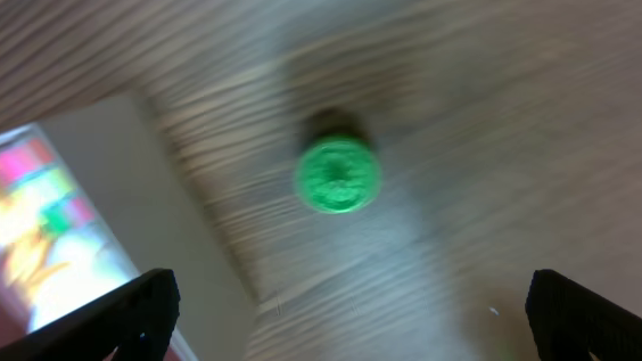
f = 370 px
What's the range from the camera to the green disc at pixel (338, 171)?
Looks like 23.8 centimetres.

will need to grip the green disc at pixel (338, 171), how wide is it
Approximately 5.4 centimetres.

